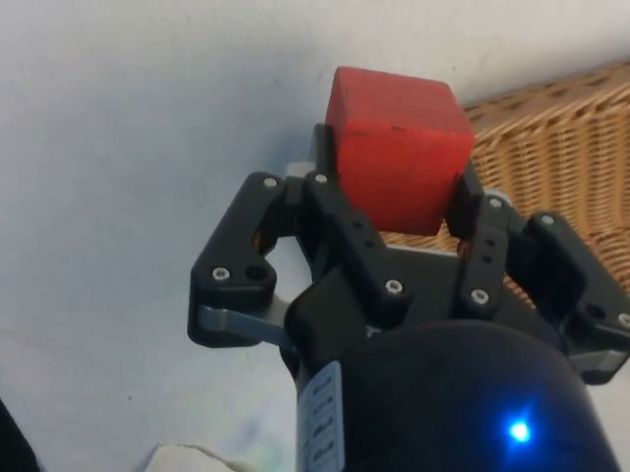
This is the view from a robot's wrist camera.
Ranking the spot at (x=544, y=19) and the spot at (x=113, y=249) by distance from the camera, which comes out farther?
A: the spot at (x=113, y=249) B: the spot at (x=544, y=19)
A
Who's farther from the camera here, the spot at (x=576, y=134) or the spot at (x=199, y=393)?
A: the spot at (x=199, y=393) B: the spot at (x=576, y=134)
A
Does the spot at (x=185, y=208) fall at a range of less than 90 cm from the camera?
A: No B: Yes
B
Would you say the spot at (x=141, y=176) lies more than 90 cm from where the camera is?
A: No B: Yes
A
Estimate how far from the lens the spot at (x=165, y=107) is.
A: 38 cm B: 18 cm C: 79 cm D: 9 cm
A
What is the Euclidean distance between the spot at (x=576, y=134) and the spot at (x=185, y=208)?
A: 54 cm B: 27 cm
B
